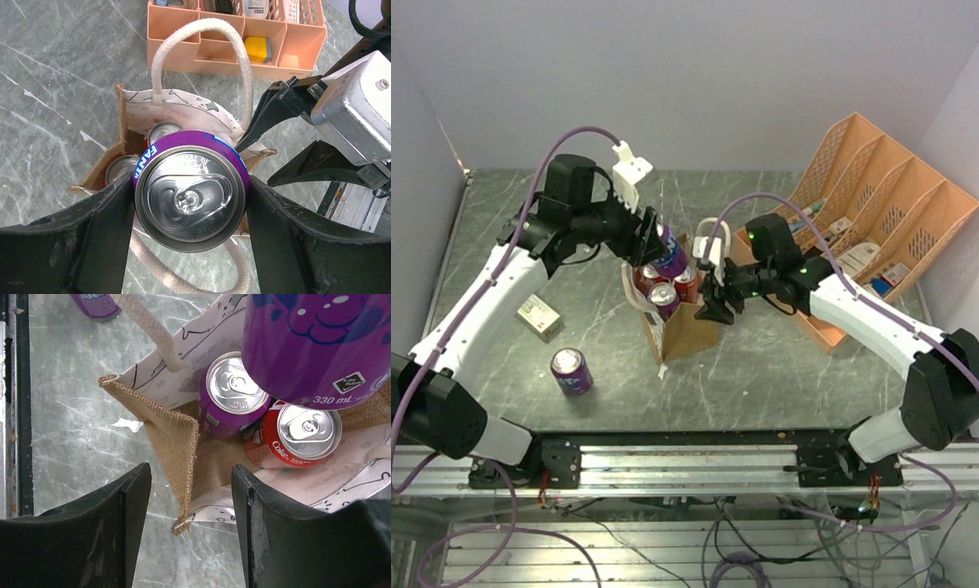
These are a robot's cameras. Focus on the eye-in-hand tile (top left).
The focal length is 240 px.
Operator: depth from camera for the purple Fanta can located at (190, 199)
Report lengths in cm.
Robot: Approximately 12 cm
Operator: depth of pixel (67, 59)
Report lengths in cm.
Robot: Approximately 42 cm
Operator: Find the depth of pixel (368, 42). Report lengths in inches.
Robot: Approximately 7 in
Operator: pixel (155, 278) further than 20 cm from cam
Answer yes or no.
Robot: Yes
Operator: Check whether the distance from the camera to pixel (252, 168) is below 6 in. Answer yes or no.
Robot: No
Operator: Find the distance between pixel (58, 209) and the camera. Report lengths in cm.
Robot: Approximately 37 cm
